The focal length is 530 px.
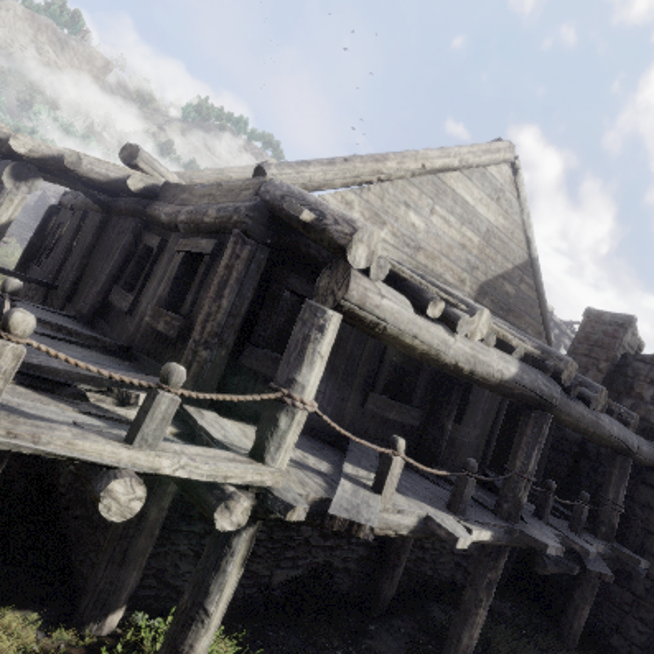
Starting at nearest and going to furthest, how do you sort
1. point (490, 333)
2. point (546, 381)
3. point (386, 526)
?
point (386, 526) → point (490, 333) → point (546, 381)

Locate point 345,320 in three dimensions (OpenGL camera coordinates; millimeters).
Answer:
(207, 59, -5597)

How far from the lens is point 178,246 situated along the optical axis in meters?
8.31

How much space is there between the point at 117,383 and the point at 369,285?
303 centimetres

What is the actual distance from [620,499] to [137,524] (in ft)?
30.7

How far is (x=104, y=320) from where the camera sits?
33.4 ft

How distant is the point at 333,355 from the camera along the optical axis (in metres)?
8.17

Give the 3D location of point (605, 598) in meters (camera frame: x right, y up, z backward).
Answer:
(6.57, -6.41, -11.57)

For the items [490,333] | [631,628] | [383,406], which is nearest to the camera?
[490,333]

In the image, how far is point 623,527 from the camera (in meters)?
11.9

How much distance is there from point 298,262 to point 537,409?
424 cm

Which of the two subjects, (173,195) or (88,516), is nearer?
(88,516)

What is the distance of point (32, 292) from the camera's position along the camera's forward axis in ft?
53.3

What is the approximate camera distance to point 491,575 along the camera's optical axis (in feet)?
24.8

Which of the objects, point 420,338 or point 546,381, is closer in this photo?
point 420,338

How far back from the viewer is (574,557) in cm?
933

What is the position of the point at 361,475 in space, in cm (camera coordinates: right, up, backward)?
(45, -187, -649)

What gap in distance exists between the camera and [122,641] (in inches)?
230

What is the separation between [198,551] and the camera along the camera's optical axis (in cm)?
719

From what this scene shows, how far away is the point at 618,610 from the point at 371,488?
369 inches

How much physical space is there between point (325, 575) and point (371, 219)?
5.94 meters

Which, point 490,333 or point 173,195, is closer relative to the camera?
point 490,333

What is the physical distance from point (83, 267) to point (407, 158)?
792cm
